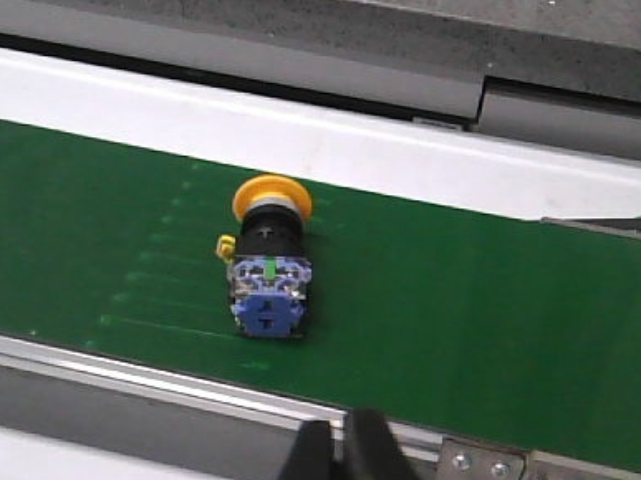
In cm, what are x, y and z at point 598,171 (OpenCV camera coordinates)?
(20.1, -4.9, 58.7)

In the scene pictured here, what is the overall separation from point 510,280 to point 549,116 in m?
0.242

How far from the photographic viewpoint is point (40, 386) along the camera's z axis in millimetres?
387

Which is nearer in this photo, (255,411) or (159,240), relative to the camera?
(255,411)

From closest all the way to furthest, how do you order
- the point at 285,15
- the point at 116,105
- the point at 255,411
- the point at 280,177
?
the point at 255,411, the point at 280,177, the point at 285,15, the point at 116,105

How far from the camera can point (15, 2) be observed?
0.626 meters

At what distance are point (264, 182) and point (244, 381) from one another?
102mm

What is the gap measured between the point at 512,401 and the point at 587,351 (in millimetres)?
48

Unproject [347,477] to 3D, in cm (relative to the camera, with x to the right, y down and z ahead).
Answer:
(0.3, 2.7, 9.2)

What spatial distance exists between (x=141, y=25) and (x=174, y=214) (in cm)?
25.6

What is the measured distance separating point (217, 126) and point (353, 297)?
0.870 ft

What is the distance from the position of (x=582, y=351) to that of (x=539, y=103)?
0.277 metres

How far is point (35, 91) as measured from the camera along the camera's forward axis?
0.624m

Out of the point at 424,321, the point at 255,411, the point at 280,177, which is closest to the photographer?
the point at 255,411

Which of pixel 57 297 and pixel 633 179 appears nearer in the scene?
pixel 57 297

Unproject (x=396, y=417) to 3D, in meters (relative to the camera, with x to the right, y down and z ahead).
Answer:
(0.031, 0.073, 0.333)

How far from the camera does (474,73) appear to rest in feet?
1.931

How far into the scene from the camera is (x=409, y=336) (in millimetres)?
365

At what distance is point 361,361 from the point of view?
35.3 centimetres

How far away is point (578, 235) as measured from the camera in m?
0.422

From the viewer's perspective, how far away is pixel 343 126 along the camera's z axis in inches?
24.16

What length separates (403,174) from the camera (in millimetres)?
572

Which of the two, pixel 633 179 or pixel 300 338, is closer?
pixel 300 338
